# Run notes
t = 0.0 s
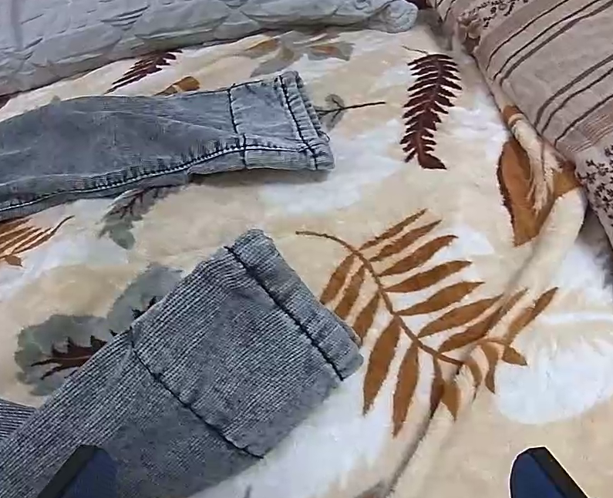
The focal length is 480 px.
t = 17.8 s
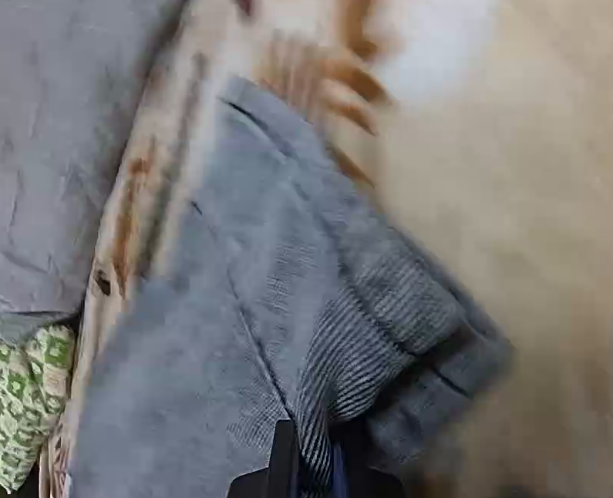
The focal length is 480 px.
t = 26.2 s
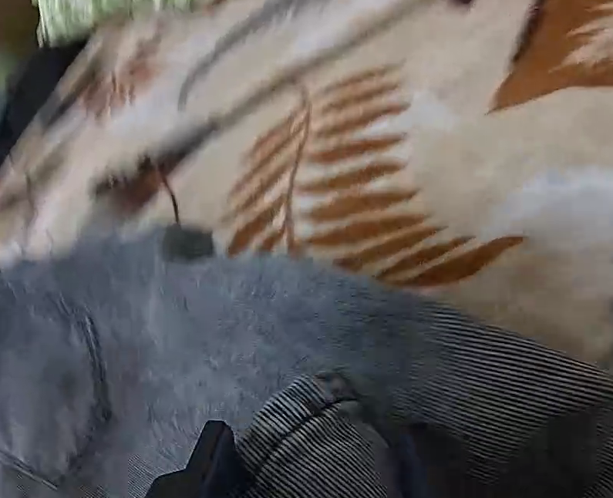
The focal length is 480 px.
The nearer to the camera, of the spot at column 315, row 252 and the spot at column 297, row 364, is the spot at column 297, row 364.
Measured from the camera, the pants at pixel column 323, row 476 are 0.11 m away.
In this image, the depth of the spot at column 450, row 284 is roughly 0.16 m.
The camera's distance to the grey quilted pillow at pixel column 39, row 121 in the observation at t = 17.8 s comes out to 0.56 m.
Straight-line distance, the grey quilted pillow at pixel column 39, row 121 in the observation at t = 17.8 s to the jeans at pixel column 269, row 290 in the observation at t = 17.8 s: 0.56 m.
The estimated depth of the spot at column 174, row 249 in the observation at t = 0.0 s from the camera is 0.31 m.
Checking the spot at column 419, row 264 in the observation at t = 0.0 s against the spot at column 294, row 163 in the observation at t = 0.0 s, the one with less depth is the spot at column 419, row 264 in the observation at t = 0.0 s.
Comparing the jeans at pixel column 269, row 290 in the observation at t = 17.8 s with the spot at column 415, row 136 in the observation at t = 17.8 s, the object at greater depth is the jeans at pixel column 269, row 290 in the observation at t = 17.8 s.
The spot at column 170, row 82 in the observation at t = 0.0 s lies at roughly 0.47 m from the camera.
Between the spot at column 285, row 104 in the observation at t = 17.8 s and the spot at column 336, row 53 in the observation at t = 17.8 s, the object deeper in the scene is the spot at column 285, row 104 in the observation at t = 17.8 s.
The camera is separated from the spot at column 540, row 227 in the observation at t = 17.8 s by 0.10 m.
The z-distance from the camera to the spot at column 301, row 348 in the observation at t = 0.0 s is 0.19 m.
